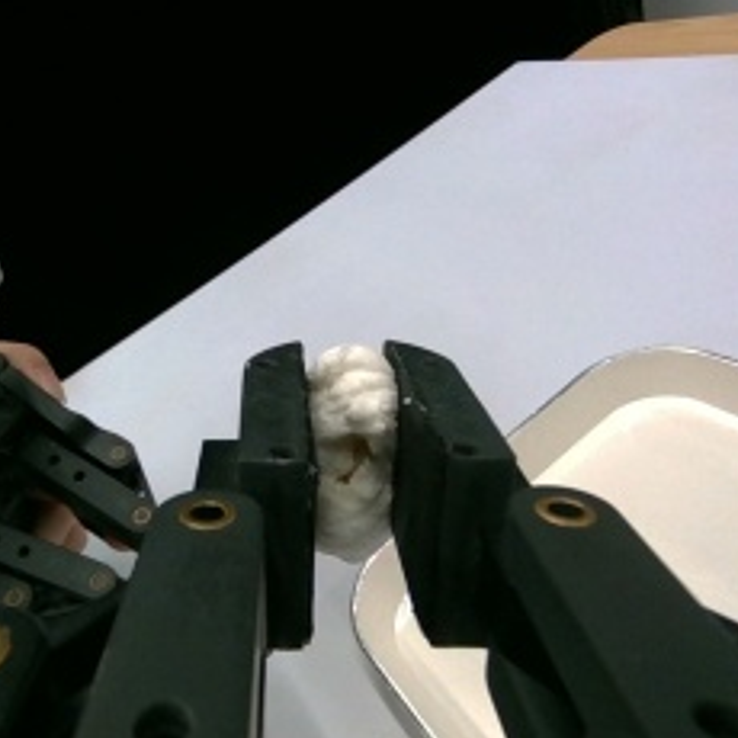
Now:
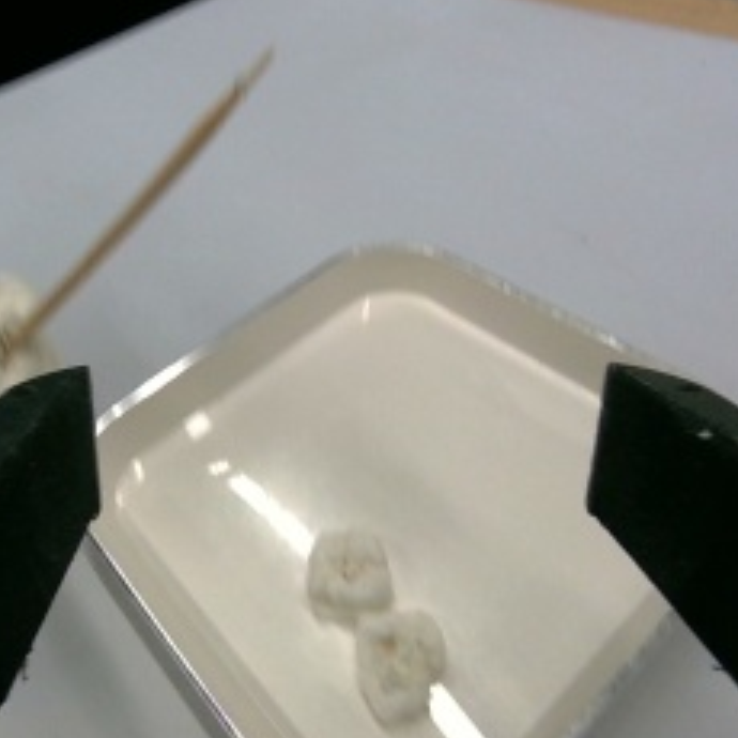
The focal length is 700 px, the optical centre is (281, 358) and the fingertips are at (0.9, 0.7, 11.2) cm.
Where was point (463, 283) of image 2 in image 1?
[735, 382]
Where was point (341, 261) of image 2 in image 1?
[592, 375]
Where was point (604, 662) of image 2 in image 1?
out of view
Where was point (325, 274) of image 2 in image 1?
[576, 389]
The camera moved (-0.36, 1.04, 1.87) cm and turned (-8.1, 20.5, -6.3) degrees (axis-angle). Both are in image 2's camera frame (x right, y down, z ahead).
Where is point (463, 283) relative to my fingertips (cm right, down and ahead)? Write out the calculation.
Match in image 1: (735, 382)
Lens distortion: small
With the camera's turn undone = (735, 382) rotated by (8.1, -20.5, 6.3) degrees = (437, 316)
Disparity in y = 316 - 283 = 33 px
Pixels from centre = 316 - 358 = -42 px
Depth = (focal length * move down - pixels from centre * move ahead) / disparity = (700 * 1.04 - (-42) * 1.87) / 33 = (728 - (-78.54)) / 33 = 806.54 / 33 = 24.4 cm
Right of the camera = (x - centre x) * depth / focal length = (463 - 281) * 24.4 / 700 = 6.3 cm
Down from the camera = (y - centre y) * depth / focal length = (283 - 358) * 24.4 / 700 = -2.6 cm
Offset = (right, down, depth) - fingertips = (6.3, -2.6, 24.4) - (0.9, 0.7, 11.2) = (5.4, -3.3, 13.2) cm
Between the fingers? no
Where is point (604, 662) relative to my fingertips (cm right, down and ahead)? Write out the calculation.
Match in image 1: out of view, so can't triangulate
Depth: about 15.4 cm
Right of the camera = (x - centre x) * depth / focal length = (604 - 281) * 15.4 / 700 = 7.1 cm
Down from the camera = (y - centre y) * depth / focal length = (662 - 358) * 15.4 / 700 = 6.7 cm
Offset = (right, down, depth) - fingertips = (7.1, 6.7, 15.4) - (0.9, 0.7, 11.2) = (6.2, 6.0, 4.2) cm
Between the fingers? no
